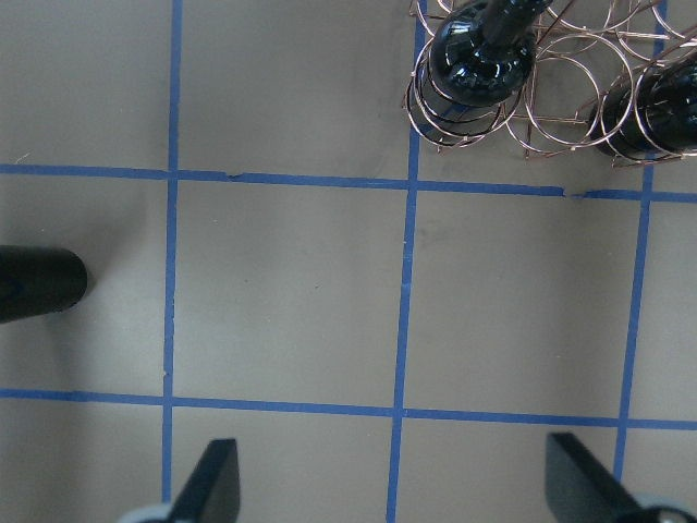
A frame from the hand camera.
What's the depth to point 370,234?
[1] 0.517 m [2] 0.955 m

[1] 0.517 m

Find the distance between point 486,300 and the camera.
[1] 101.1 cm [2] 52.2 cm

[2] 52.2 cm

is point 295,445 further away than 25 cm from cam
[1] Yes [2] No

[1] Yes

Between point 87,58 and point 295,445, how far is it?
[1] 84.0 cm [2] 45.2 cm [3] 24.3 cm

[2] 45.2 cm

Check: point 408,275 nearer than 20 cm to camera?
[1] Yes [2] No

[2] No

